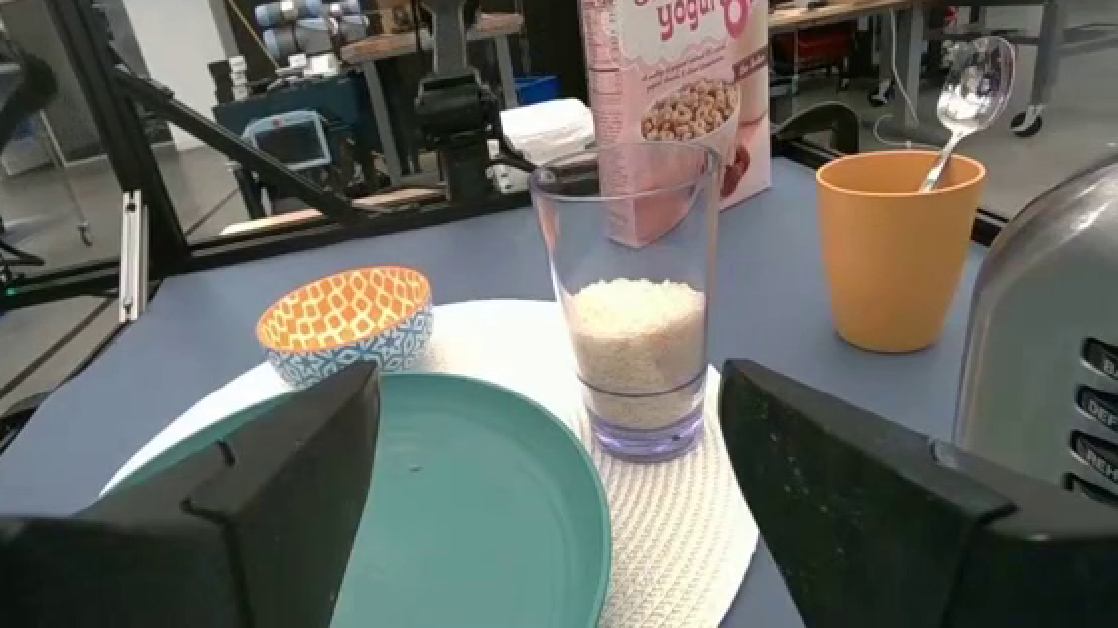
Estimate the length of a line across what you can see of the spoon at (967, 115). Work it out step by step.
Actual size ≈ 3.1 cm
Endpoints: (937, 104), (991, 124)
Size in pixels = sqrt((991 - 937)^2 + (124 - 104)^2) = 58 px
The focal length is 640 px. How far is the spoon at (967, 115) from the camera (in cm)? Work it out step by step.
Distance from the camera = focal length * actual size / size in pixels = 640 * 3.1 / 58 = 34.2 cm
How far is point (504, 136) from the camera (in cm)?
75.2
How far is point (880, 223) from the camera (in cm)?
33.7
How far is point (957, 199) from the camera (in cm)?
32.2
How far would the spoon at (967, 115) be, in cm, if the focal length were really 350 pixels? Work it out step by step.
Distance from the camera = focal length * actual size / size in pixels = 350 * 3.1 / 58 = 18.7 cm
